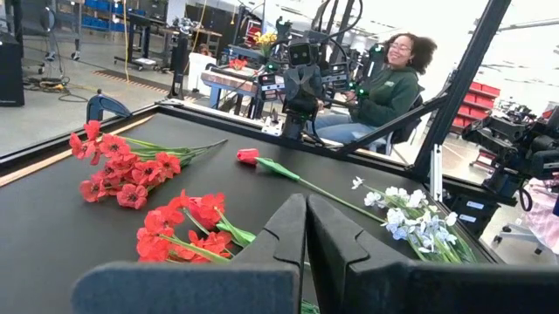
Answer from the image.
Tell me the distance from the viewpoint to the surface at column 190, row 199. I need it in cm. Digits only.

35.6

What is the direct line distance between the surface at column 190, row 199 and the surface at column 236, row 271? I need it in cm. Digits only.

34.0

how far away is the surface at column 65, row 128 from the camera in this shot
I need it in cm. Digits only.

246.2

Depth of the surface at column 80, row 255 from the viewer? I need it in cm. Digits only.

27.8

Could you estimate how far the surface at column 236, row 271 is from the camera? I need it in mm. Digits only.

36

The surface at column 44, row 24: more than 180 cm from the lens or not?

Yes.

